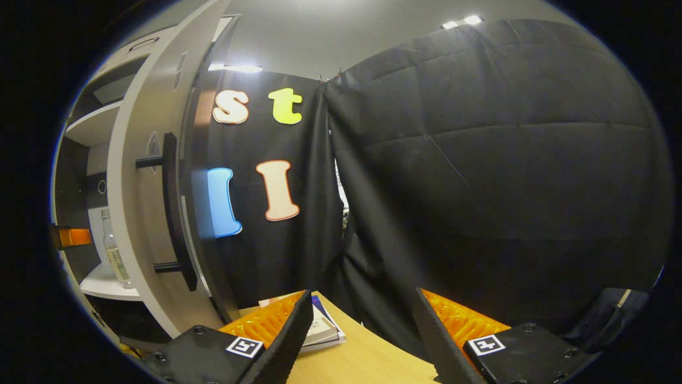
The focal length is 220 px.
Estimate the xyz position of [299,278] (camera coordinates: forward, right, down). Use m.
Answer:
(0.945, -0.219, 0.485)

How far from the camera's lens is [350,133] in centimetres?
97.1

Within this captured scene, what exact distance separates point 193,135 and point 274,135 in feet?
2.296

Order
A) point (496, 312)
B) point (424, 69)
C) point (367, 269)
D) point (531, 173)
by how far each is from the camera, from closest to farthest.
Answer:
point (531, 173) < point (496, 312) < point (424, 69) < point (367, 269)

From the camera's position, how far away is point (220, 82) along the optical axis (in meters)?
0.756

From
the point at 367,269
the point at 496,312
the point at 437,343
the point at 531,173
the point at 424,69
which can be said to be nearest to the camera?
the point at 437,343

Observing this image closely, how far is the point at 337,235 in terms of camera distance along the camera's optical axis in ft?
3.548

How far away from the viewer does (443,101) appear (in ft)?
1.882

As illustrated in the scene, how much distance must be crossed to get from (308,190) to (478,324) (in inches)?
39.61

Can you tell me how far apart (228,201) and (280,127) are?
0.506 metres

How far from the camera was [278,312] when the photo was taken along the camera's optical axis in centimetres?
10.2

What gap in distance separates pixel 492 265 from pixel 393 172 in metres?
0.529

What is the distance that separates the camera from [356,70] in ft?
3.016

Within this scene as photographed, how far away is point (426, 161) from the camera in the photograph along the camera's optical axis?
25.84 inches

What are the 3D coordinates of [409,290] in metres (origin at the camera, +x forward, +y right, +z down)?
(0.752, 0.281, 0.474)

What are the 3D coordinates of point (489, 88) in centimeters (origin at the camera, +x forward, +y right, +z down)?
(44.1, 44.0, -37.6)

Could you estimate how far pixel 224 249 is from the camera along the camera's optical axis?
73.1 centimetres

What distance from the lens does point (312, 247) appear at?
1.009m

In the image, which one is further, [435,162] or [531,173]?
[435,162]

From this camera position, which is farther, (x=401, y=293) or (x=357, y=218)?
(x=357, y=218)

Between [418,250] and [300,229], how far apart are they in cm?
56.4

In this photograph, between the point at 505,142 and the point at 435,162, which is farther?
the point at 435,162

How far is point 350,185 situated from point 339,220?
23.1cm
